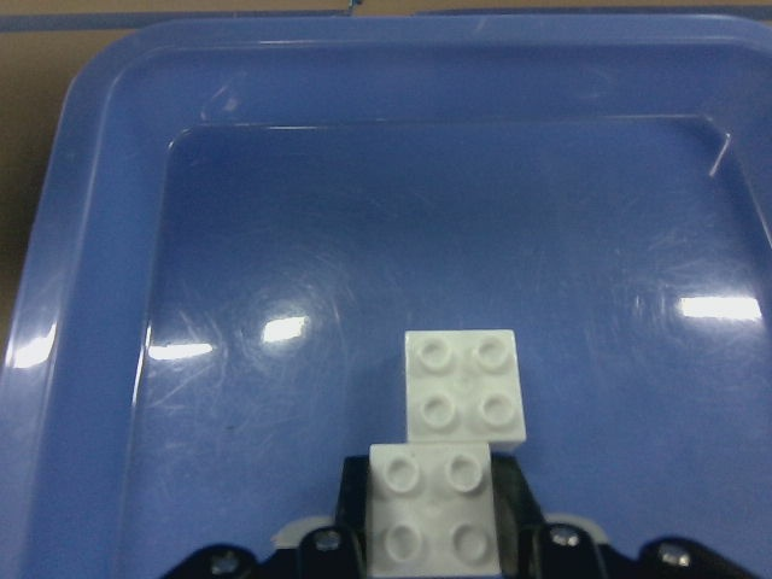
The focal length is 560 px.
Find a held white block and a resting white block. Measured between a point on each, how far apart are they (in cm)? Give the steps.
Held white block: at (433, 513), depth: about 14.2 cm
Resting white block: at (467, 384), depth: about 15.7 cm
Gap in the image plane: about 3.2 cm
Depth gap = 15.7 - 14.2 = 1.5 cm
Straight-line distance = sqrt(gap in the image plane^2 + depth gap^2) = sqrt(3.2^2 + 1.5^2) = 3.5 cm
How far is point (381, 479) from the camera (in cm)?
14.2
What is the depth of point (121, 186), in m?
0.19
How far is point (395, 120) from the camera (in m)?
0.22
